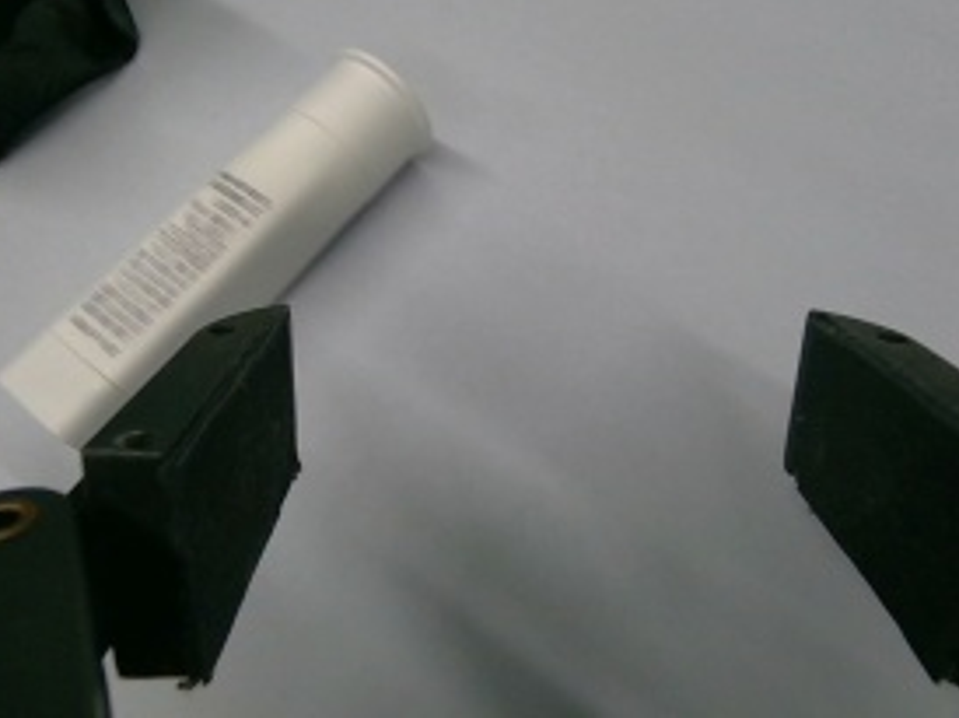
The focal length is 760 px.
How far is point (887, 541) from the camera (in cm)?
7.9
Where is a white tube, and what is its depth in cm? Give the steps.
Location: (218, 260)
Edges: (43, 423), (405, 88)
Apparent span = sqrt((405 - 43)^2 + (423 - 88)^2) = 493 px
Actual span ≈ 8.7 cm
Depth = focal length * actual span / apparent span = 760 * 8.7 / 493 = 13.4 cm
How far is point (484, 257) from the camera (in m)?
0.155
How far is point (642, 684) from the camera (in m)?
0.115
